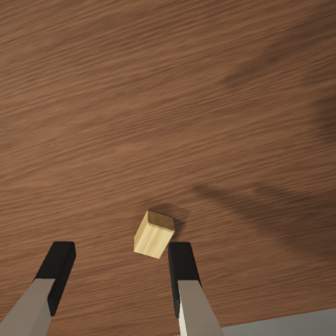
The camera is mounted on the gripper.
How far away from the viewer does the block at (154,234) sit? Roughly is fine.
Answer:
8 inches
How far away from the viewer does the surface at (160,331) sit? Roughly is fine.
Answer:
12 inches
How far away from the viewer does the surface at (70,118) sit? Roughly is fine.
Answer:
7 inches
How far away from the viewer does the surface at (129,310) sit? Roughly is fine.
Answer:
11 inches
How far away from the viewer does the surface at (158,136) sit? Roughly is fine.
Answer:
8 inches
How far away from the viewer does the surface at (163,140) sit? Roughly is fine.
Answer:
8 inches
